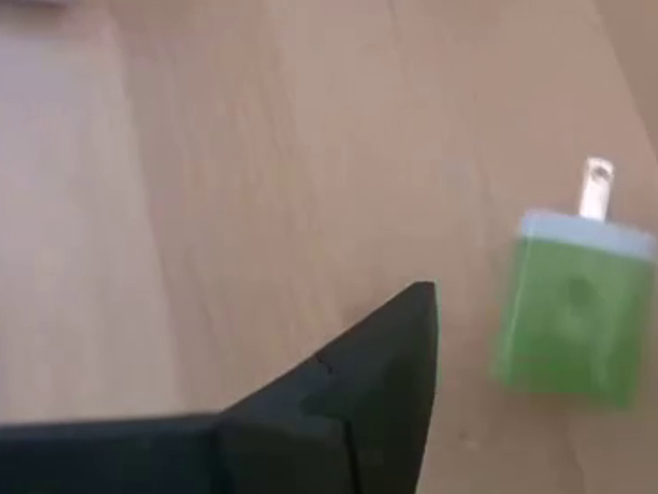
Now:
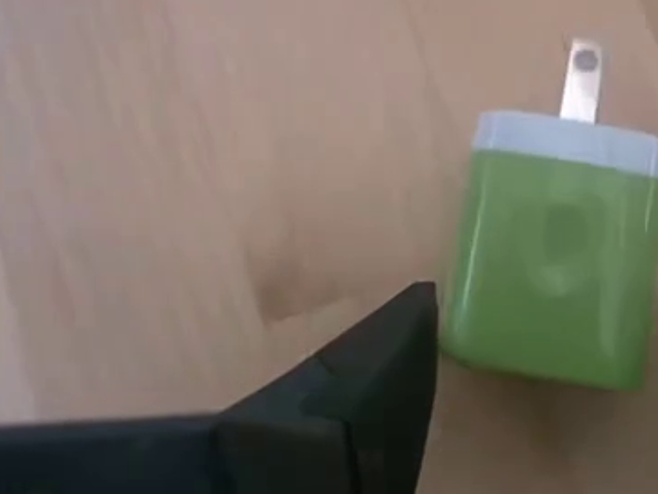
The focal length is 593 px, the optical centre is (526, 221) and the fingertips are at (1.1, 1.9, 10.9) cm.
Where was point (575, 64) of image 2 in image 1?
[591, 177]
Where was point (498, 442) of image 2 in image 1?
[525, 449]
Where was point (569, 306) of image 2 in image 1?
[583, 350]
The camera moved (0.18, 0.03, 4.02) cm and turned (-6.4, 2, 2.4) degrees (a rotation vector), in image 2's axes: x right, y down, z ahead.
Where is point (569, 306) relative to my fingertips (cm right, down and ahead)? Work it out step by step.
Match in image 1: (583, 350)
Lens distortion: small
With the camera's turn undone = (583, 350) rotated by (6.4, -2, -2.4) degrees = (565, 280)
Parallax in y = 280 − 306 = -26 px
Pixels from centre = 280 − 221 = 59 px
Depth = (focal length × move down − pixels from centre × move ahead) / parallax = (593 × 0.03 − 59 × 4.02) / (-26) = (17.79 − 237.18) / (-26) = -219.39 / (-26) = 8.4 cm
Right of the camera = (x − centre x) × depth / focal length = (569 − 526) × 8.4 / 593 = 0.6 cm
Down from the camera = (y − centre y) × depth / focal length = (306 − 221) × 8.4 / 593 = 1.2 cm
Offset = (right, down, depth) − fingertips = (0.6, 1.2, 8.4) − (1.1, 1.9, 10.9) = (-0.5, -0.7, -2.5) cm
Would the fingertips close on that exact spot? maybe
